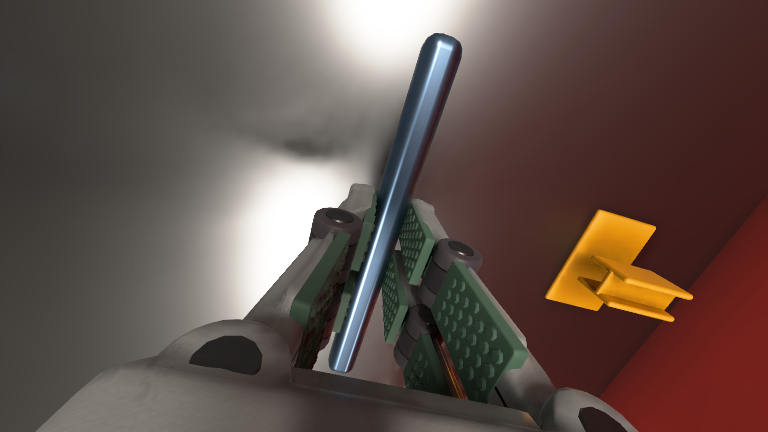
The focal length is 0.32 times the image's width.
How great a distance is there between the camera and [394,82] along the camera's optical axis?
0.163m

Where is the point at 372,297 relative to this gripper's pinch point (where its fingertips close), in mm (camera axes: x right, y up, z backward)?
(-4, -25, -12)

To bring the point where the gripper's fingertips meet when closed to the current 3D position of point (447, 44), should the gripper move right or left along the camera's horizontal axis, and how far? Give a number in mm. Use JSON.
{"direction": "right", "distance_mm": 25}

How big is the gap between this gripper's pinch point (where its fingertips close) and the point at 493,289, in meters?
0.136

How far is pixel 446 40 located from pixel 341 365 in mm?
167

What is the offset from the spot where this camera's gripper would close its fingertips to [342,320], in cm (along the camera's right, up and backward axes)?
(-1.4, -2.4, 2.1)

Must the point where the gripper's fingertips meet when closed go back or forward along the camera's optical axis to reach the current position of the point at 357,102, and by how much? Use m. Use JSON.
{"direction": "forward", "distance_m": 0.038}

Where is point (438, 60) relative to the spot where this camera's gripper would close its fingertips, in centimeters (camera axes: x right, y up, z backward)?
(2.2, 7.5, 2.7)

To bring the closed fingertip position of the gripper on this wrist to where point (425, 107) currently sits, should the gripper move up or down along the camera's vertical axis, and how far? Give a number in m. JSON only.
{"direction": "up", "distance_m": 0.060}

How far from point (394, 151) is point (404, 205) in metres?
0.024

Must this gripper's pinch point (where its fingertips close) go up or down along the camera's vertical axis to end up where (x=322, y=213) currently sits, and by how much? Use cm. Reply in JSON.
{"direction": "up", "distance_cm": 1.8}

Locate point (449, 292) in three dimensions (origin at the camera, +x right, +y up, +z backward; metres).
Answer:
(0.019, -0.023, -0.081)

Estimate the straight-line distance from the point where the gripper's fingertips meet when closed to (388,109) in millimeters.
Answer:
92

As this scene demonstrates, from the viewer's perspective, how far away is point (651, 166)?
0.612 feet

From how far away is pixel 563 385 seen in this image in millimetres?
264

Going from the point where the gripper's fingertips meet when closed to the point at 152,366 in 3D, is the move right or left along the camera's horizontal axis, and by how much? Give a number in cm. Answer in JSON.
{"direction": "left", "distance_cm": 2.3}

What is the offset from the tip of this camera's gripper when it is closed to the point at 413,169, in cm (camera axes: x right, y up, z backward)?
(1.5, 3.7, 1.2)

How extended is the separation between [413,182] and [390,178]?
10 millimetres

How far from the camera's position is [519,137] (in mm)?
177

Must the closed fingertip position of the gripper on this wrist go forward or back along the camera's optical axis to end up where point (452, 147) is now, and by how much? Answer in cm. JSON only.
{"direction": "forward", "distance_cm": 5.0}
